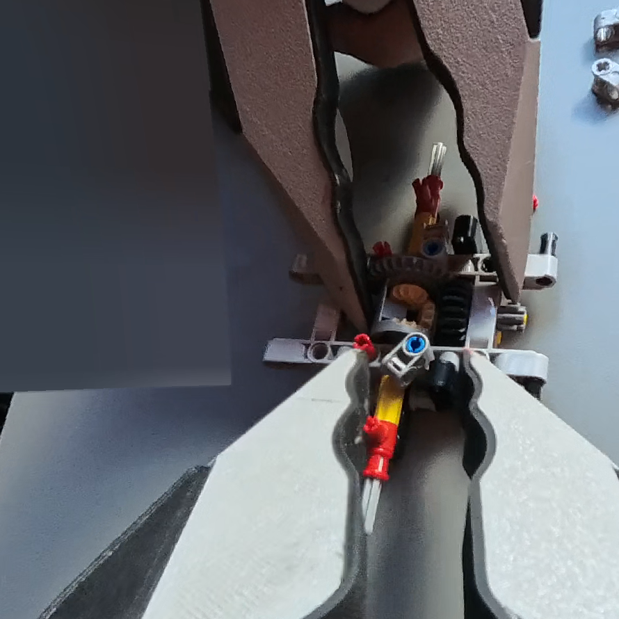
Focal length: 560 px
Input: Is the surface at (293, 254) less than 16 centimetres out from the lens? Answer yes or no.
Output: No.
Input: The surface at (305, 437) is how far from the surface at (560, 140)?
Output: 15.8 centimetres.
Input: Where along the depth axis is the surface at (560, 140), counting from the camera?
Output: 20.1 centimetres.
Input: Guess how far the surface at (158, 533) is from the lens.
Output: 8.2 centimetres.
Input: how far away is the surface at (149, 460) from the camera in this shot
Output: 20.9 centimetres.
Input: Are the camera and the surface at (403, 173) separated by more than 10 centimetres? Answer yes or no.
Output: Yes.
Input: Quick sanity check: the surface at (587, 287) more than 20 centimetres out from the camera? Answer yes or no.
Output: No.
